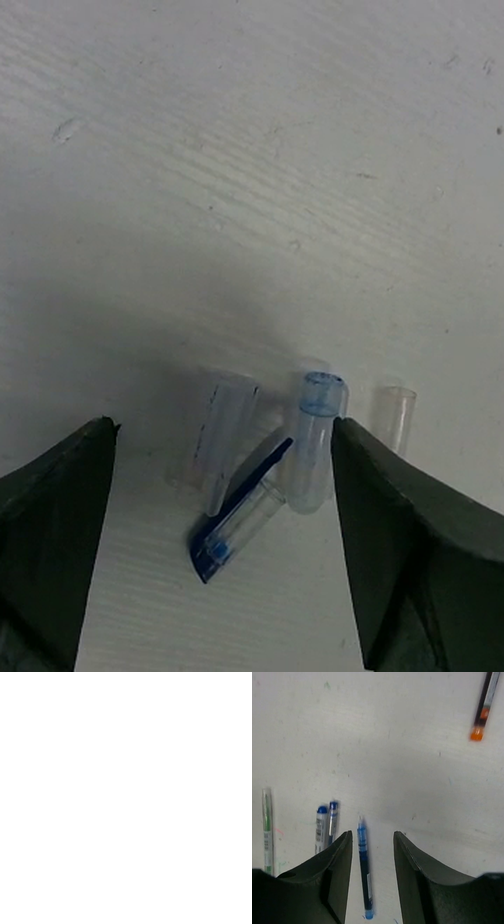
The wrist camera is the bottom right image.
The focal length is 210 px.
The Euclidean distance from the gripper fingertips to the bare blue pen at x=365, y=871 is 99 mm.
